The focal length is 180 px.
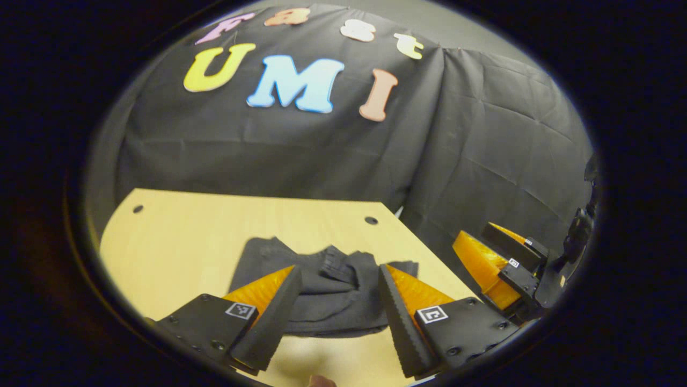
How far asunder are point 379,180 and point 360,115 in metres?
0.36

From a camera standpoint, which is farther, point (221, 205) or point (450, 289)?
point (221, 205)

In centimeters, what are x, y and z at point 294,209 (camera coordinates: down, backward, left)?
(5.0, -52.4, 15.7)

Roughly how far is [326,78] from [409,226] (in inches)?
33.61

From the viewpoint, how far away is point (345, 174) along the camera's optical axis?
2.408ft

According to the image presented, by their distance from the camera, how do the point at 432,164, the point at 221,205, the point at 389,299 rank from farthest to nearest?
1. the point at 432,164
2. the point at 221,205
3. the point at 389,299

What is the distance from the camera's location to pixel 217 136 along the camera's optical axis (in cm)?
49.1

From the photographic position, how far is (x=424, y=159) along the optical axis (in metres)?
0.79

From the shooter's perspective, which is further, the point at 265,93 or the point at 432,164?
the point at 432,164

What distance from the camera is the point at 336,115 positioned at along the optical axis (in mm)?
589

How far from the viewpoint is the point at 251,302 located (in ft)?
0.23

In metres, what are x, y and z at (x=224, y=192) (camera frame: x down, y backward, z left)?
(-0.013, -0.595, 0.505)

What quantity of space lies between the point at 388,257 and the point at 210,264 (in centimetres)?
44.1

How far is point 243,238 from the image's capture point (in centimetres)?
34.8

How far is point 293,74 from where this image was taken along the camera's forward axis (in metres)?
0.44

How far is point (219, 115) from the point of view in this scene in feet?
1.49

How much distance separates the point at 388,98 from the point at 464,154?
17.94 inches

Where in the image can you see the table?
(177,236)
